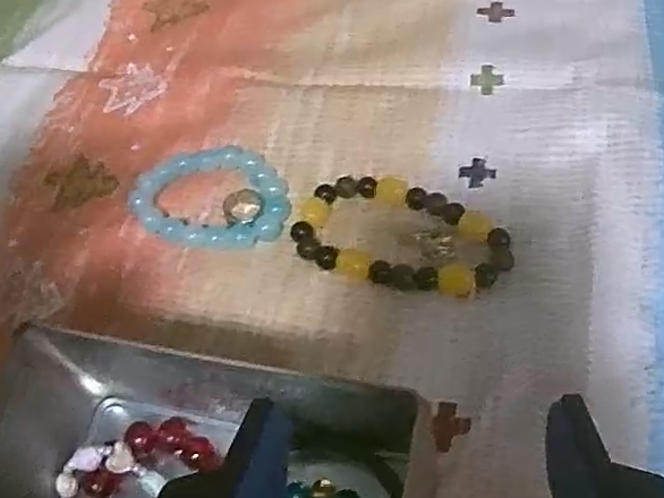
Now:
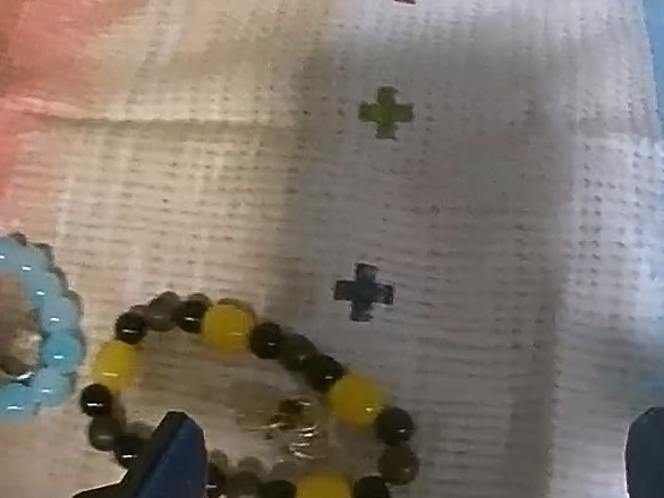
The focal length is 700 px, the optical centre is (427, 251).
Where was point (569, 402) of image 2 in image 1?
[604, 228]
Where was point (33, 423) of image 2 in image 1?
[252, 249]
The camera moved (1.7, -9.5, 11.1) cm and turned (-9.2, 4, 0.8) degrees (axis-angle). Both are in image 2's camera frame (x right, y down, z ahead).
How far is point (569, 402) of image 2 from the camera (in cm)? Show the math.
Match in image 1: (604, 228)
Lens distortion: small
With the camera's turn undone = (604, 228) rotated by (9.2, -4, -0.8) degrees = (554, 113)
Parallax in y = 113 - 402 = -289 px
Pixels from centre = 113 - 251 = -138 px
Depth = (focal length · move down - pixels from centre · move ahead) / parallax = (700 · (-9.5) - (-138) · 11.1) / (-289) = (-6650 - (-1531.8)) / (-289) = -5118.2 / (-289) = 17.7 cm
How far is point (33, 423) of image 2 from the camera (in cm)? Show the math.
Match in image 1: (252, 249)
Lens distortion: too large to triangulate
Depth by eye ≈ 17.1 cm
